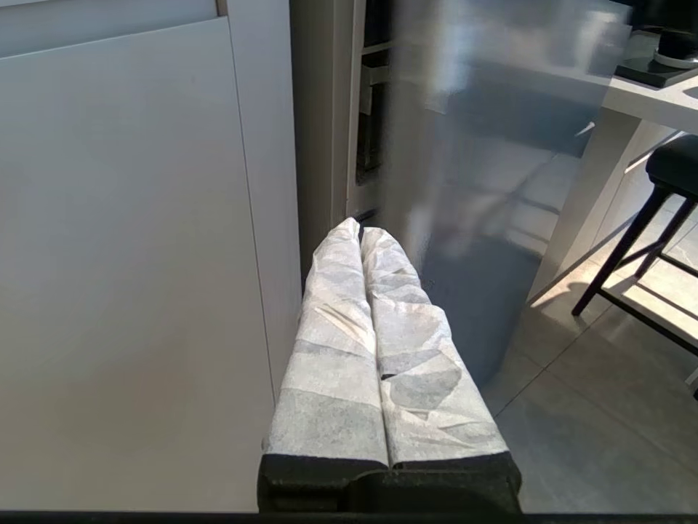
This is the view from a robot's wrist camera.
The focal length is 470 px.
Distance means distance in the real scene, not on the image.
Prompt: Give me the direct distance from point (147, 402) to point (594, 462). Round it. Reply in plain English.
Response: distance from point (147, 402) to point (594, 462) is roughly 119 centimeters

Prompt: In this image, which is closer: point (123, 174) or point (65, 65)? Reply in plain English.
Response: For point (123, 174) versus point (65, 65), closer to the camera is point (65, 65).

Prompt: Between point (672, 209) and point (254, 407), what's closest to the camera? Reply in plain English.
Response: Point (672, 209) and point (254, 407) differ in depth, and the closer of them is point (254, 407).

Prompt: Based on this photo, what's the distance between point (123, 174) and point (65, 65)? Round it. Reply in plain English.
Response: A string stretched from point (123, 174) to point (65, 65) would measure 10 centimeters.

